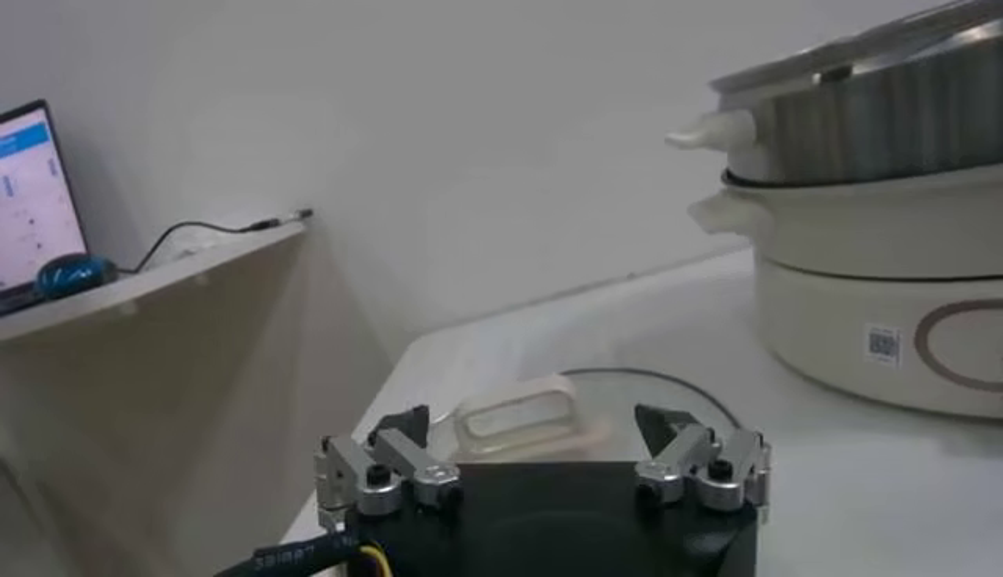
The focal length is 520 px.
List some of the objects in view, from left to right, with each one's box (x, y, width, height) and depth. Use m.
1. laptop: [0, 100, 88, 215]; 0.721 m
2. blue computer mouse: [36, 254, 82, 45]; 0.501 m
3. metal steamer pot: [668, 0, 335, 187]; 0.238 m
4. white electric cooker: [668, 0, 335, 417]; 0.269 m
5. metal steamer pot: [690, 165, 313, 114]; 0.253 m

